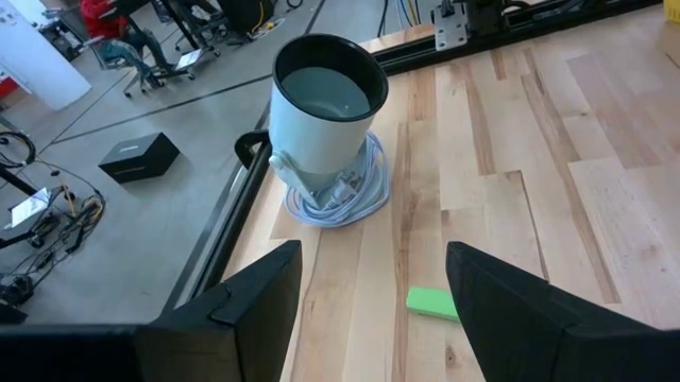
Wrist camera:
> Please state the horizontal and vertical adjustment that aligns the gripper's axis with the block at <429, 305>. I need it in centimeters.
Correction is 6.7 centimeters to the right and 14.3 centimeters down.
> How far away along the pointing direction is the block at <429, 305> from the gripper fingertips (centimeters)?
I'd say 15.9 centimeters.
